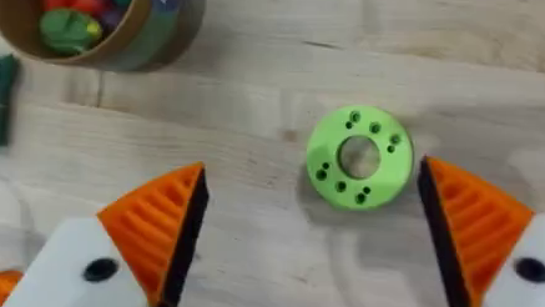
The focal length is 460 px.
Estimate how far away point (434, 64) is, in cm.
39.2
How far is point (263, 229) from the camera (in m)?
0.421
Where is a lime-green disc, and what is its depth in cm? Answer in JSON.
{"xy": [356, 194], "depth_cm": 38.3}
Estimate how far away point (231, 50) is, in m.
0.429
